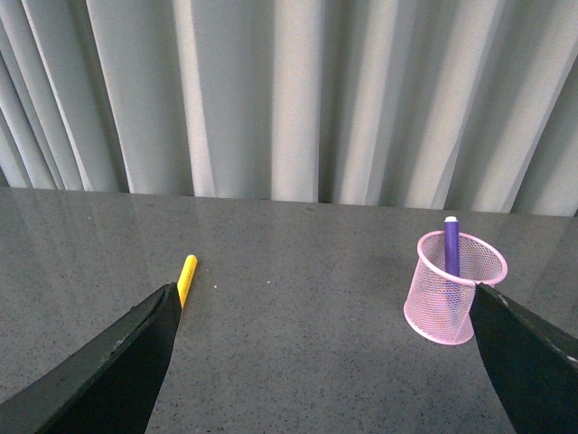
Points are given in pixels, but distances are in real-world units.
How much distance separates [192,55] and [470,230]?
0.530 metres

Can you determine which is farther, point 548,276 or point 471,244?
point 548,276

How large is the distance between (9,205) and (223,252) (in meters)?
0.417

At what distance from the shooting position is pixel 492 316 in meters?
0.090

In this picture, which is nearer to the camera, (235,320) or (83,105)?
(235,320)

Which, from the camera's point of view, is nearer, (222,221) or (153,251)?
(153,251)

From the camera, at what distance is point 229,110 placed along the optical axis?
587mm

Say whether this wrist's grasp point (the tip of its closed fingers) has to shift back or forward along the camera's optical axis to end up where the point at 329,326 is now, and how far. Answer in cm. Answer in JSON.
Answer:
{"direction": "forward", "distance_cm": 31.2}

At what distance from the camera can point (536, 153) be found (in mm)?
639

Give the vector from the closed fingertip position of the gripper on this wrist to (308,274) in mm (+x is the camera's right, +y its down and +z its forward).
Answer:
(18, 49, 391)

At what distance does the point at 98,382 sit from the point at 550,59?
0.678 meters

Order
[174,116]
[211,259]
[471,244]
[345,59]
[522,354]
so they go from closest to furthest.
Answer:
1. [522,354]
2. [471,244]
3. [211,259]
4. [345,59]
5. [174,116]

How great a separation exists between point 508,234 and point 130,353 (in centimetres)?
67.1

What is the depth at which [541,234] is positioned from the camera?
61.1cm

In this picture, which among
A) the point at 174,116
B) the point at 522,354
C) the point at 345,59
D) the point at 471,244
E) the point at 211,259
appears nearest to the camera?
the point at 522,354

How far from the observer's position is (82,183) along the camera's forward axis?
0.665 metres

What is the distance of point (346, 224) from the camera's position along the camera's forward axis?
2.013ft

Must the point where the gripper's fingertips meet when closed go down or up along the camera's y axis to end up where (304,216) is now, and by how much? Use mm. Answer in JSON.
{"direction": "up", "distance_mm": 32}

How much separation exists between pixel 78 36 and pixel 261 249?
0.432m

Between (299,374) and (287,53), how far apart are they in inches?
17.19

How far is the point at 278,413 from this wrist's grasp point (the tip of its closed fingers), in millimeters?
268

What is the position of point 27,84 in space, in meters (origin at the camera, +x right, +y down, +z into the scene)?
(-0.402, -0.212, 0.549)

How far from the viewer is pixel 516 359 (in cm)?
8.2

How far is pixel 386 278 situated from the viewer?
0.492 meters

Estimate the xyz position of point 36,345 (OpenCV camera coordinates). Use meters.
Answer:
(-0.266, 0.130, 0.377)

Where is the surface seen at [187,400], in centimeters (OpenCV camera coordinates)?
(-9.4, 16.4, 33.1)

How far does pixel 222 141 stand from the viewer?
60.9cm
